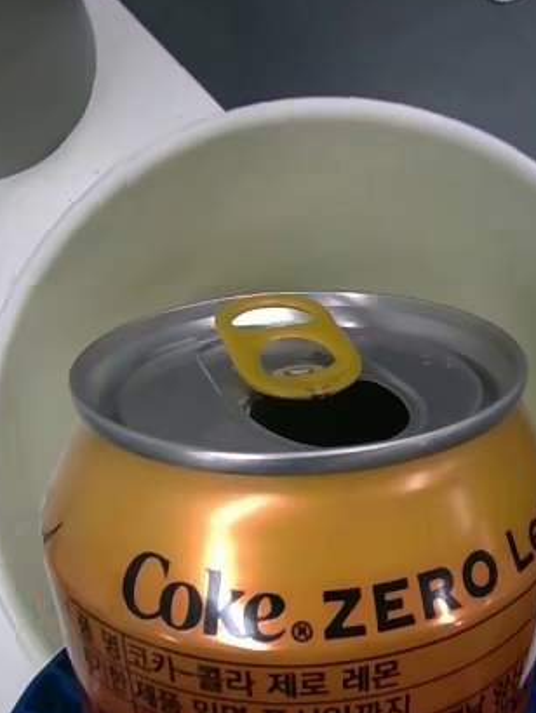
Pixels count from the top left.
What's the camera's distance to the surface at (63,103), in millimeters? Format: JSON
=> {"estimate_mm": 430}
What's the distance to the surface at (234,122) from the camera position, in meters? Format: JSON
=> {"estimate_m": 0.197}
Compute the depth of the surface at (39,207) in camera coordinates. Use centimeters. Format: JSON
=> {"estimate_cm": 47.1}
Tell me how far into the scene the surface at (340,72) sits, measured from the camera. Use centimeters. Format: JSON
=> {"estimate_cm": 106.1}
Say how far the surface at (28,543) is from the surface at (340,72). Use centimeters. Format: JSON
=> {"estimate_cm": 100.0}
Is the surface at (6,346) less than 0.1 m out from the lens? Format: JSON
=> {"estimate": false}
